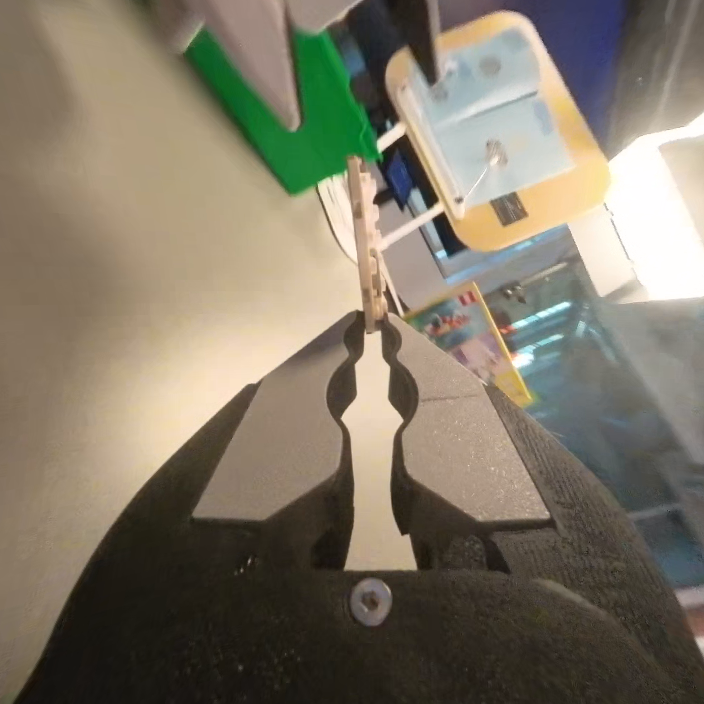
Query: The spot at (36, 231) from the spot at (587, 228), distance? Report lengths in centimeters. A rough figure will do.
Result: 81 centimeters.
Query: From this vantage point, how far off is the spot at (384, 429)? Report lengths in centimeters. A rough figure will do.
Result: 35 centimeters.
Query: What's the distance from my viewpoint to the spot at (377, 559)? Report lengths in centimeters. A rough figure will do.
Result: 24 centimeters.
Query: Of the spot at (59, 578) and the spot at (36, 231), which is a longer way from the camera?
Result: The spot at (36, 231).
